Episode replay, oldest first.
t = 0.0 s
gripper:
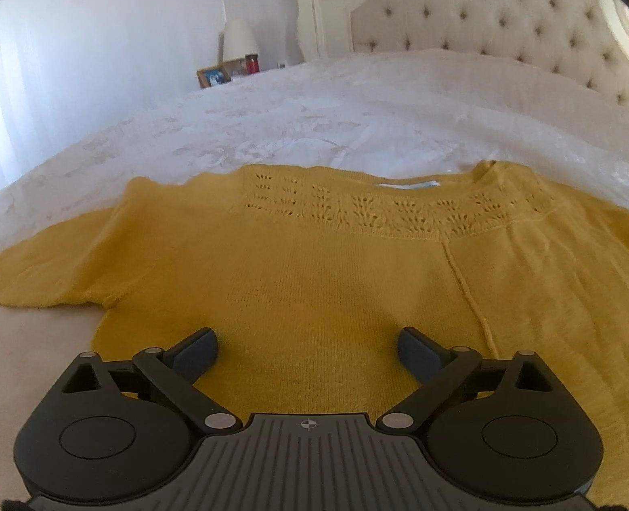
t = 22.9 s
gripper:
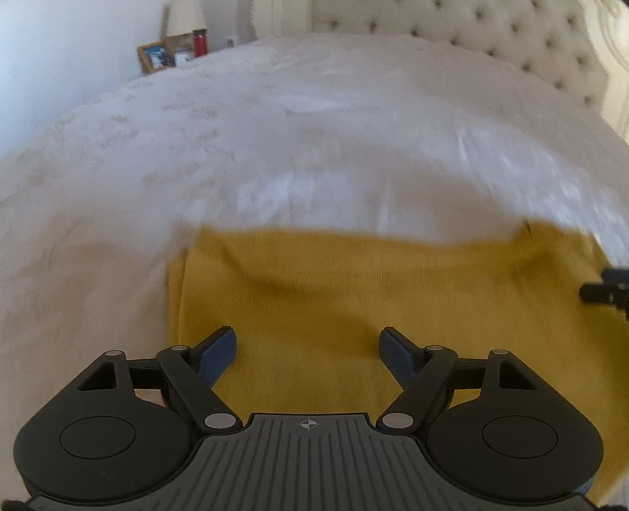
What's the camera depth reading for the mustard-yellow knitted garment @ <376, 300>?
6.2 inches
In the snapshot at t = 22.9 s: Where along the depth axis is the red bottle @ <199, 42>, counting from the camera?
34.1 inches
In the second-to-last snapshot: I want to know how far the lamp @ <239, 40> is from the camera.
43.6 inches
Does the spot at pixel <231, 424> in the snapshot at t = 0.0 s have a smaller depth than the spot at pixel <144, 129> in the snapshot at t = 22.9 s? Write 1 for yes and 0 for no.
1
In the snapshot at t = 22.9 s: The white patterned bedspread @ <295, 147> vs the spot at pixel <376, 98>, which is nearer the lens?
the white patterned bedspread @ <295, 147>
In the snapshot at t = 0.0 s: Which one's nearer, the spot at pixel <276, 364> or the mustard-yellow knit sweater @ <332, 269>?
the spot at pixel <276, 364>
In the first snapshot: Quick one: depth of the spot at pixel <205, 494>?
1.4 inches
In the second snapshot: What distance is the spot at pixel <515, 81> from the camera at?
23.6 inches
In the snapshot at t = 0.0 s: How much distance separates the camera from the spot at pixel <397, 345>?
4.9 inches
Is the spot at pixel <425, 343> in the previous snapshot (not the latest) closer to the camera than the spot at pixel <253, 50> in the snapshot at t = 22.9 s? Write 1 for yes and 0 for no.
1
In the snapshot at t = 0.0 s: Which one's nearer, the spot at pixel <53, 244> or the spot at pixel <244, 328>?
the spot at pixel <244, 328>
